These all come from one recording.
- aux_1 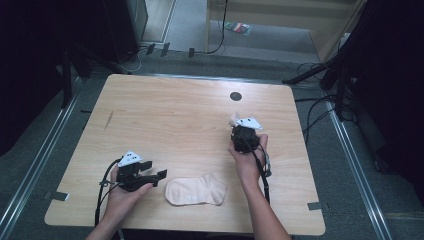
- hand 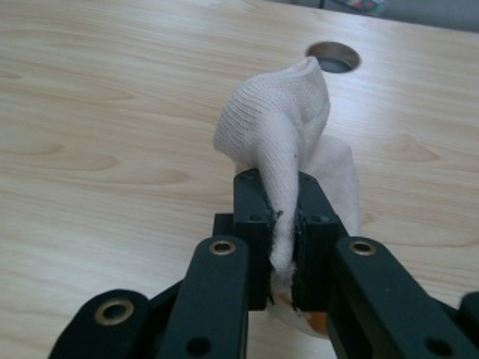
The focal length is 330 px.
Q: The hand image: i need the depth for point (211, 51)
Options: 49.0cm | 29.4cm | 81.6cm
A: 29.4cm
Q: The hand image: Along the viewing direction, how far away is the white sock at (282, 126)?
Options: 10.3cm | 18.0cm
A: 10.3cm
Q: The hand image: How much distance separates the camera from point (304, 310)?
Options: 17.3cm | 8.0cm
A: 8.0cm
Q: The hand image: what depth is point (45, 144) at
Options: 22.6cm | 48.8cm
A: 22.6cm
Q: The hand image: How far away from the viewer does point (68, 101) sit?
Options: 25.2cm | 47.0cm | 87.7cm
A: 25.2cm
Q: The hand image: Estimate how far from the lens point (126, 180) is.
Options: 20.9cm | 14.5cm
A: 20.9cm
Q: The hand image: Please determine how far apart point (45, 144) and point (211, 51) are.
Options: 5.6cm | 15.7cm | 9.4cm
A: 15.7cm
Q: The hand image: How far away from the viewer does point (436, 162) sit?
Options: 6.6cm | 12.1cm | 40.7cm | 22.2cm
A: 22.2cm
